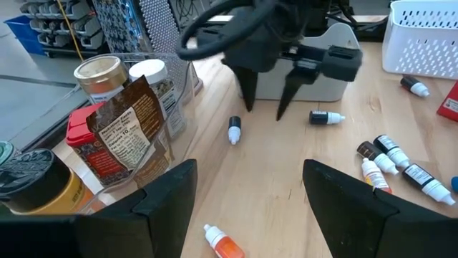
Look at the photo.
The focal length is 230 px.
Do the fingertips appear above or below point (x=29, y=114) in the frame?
below
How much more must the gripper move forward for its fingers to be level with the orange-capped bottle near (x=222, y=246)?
66 millimeters
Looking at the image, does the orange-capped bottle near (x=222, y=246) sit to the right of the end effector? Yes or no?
no
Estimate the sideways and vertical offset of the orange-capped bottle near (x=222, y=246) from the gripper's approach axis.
18 millimeters left, then 116 millimeters down
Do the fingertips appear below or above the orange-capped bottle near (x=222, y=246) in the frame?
above
